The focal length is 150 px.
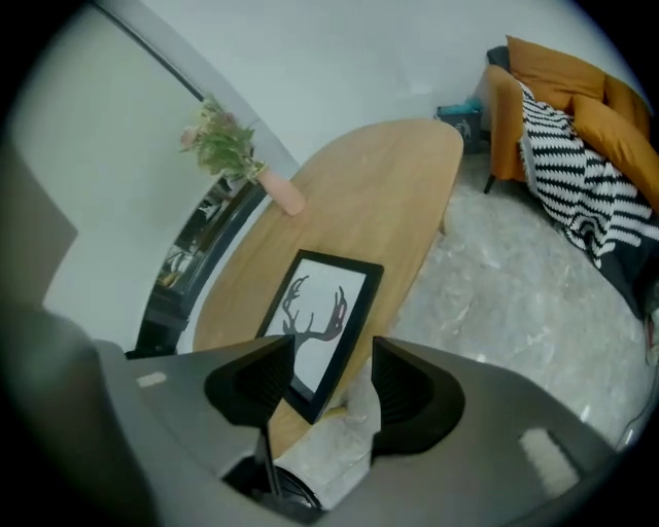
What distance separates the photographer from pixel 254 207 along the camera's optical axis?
0.714 metres

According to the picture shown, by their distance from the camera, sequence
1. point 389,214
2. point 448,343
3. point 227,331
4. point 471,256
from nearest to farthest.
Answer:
point 389,214
point 227,331
point 448,343
point 471,256

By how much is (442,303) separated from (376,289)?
42.6cm

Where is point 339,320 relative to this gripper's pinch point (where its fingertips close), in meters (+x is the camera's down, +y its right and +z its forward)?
(0.017, 0.017, 0.069)

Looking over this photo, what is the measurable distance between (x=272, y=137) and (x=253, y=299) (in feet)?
1.777

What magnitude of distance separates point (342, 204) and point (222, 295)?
38.9cm

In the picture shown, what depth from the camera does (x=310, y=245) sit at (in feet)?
0.915

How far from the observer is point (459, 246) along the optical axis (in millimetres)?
486

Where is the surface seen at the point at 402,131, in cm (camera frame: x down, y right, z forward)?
(-34.0, 18.5, 31.5)

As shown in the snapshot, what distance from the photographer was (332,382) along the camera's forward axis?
0.472ft

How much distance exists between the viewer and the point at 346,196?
29.2cm

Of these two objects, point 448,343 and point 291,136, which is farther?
point 291,136

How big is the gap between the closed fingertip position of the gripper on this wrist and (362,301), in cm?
8.0

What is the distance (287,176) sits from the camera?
25.49 inches

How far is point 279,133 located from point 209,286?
27.36 inches

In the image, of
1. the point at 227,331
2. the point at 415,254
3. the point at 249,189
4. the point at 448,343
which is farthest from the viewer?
the point at 249,189

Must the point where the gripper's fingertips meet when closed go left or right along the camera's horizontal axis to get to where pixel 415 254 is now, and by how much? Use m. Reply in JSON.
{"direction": "right", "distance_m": 0.109}

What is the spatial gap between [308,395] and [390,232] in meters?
0.234

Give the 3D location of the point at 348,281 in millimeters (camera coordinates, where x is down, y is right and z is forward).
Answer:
(25, 22, 194)

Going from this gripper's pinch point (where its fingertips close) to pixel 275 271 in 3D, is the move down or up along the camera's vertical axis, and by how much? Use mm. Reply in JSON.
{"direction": "up", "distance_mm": 34}

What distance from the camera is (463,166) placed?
0.597m

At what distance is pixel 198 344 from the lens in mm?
348

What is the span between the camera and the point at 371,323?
167 millimetres

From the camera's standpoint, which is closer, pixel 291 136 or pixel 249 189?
pixel 291 136

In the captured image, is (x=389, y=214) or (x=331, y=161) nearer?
(x=389, y=214)

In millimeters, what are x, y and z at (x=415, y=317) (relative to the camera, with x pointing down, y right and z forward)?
(190, 286, 473)

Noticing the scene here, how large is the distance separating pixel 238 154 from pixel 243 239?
0.274 meters
